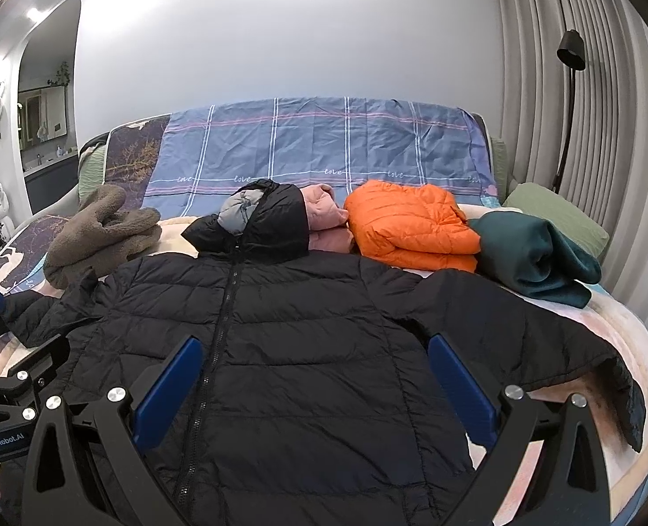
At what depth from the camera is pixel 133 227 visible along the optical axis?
48.8 cm

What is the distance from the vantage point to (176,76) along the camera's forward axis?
99.8 centimetres

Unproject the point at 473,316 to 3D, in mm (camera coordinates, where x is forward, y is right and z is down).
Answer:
(262, 166, 59)

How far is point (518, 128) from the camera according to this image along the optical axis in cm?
110.6

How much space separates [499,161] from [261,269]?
4.412 feet

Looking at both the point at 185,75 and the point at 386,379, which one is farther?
the point at 185,75

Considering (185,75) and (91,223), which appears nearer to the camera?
(91,223)

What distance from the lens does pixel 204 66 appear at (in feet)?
3.26

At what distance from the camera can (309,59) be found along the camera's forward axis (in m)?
1.02

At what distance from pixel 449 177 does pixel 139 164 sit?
1.45m

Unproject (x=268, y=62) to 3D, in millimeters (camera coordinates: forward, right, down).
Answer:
(1014, -267, -965)

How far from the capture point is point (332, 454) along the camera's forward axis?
6.25 inches

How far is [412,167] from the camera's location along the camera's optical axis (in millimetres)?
1041

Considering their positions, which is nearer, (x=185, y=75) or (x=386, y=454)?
(x=386, y=454)

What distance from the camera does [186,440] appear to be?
0.16 meters

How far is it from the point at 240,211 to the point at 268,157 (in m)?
0.71

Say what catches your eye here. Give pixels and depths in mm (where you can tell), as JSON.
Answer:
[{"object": "bed", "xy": [629, 350]}, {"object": "black puffer jacket", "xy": [302, 360], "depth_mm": 249}]

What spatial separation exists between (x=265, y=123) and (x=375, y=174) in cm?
52.3
